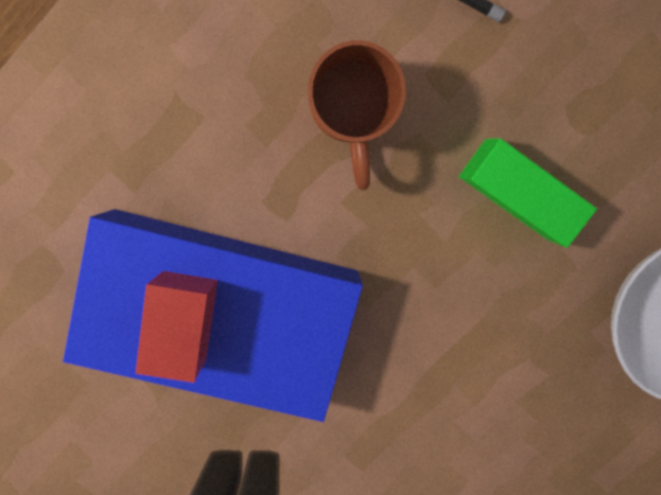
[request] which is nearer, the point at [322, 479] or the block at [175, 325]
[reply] the block at [175, 325]
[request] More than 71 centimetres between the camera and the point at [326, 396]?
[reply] No
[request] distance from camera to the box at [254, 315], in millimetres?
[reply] 418 millimetres from the camera.
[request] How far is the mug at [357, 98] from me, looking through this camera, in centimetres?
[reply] The camera is 43.6 centimetres from the mug at [357, 98].
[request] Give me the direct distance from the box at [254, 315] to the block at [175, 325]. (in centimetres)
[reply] About 6.5 centimetres apart.
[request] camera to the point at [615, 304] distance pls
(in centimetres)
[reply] Looks like 43.7 centimetres.
